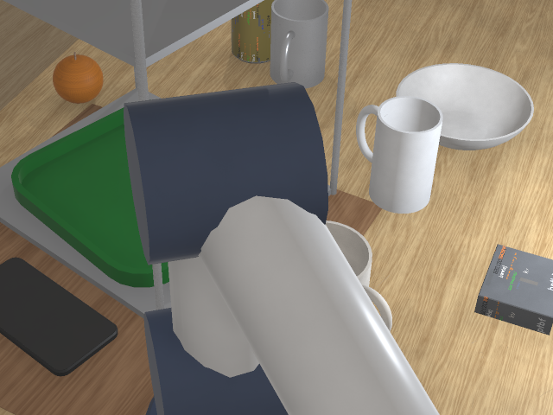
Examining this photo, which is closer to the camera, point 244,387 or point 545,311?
point 244,387

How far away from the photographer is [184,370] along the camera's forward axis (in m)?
0.724

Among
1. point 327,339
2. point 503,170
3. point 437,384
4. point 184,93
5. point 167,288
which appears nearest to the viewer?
point 327,339

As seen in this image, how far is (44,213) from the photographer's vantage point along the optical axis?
1038 millimetres

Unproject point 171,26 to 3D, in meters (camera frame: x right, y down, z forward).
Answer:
(-0.085, -0.147, 0.792)

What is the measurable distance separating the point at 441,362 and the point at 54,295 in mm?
386

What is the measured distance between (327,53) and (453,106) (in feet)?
0.667

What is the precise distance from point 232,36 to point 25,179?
0.365 meters

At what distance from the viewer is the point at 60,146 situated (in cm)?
113.1

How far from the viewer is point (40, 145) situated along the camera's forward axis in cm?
115.7

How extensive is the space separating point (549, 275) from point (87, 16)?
0.519 m

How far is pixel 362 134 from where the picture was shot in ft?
3.660

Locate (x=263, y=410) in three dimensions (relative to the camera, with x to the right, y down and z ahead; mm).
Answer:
(-10, 154, 745)

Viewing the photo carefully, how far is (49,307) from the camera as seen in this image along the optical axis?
95.8cm

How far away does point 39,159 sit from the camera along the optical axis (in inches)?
43.96

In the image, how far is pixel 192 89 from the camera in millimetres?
1270

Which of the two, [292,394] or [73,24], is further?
[73,24]
